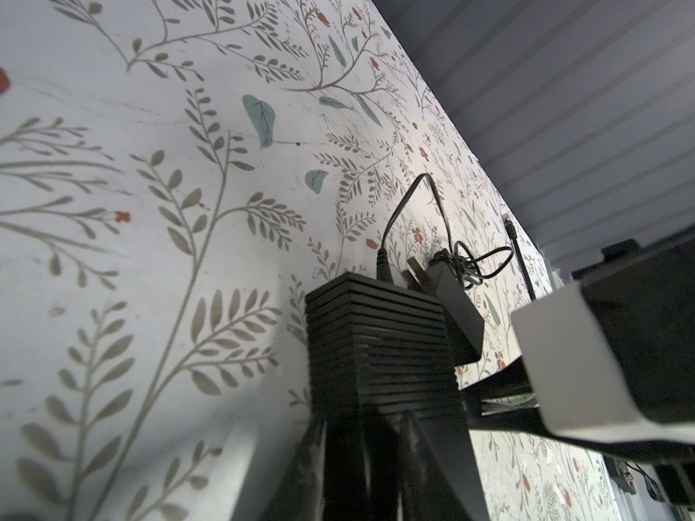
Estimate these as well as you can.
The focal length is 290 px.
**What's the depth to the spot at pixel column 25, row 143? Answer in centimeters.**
Around 8.4 centimeters.

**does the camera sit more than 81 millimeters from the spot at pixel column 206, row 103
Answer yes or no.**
Yes.

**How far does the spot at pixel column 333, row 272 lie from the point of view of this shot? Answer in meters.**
Around 0.147 meters.

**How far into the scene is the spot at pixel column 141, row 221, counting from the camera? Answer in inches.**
Around 3.8 inches.

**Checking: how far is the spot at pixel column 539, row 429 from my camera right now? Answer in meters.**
Around 0.127 meters.

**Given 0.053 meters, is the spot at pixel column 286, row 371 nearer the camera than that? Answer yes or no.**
No.

